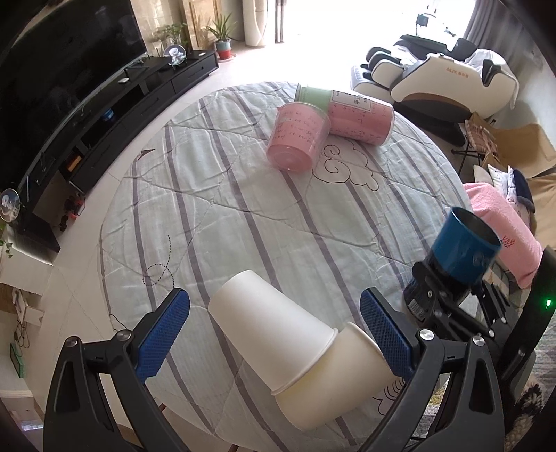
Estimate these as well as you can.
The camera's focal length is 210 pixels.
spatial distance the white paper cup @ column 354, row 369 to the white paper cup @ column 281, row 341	5.9 cm
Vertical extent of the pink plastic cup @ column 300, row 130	5.7 cm
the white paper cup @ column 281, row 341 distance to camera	12.6 cm
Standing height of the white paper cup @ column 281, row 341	6.9 cm
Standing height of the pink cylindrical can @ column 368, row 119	6.3 cm
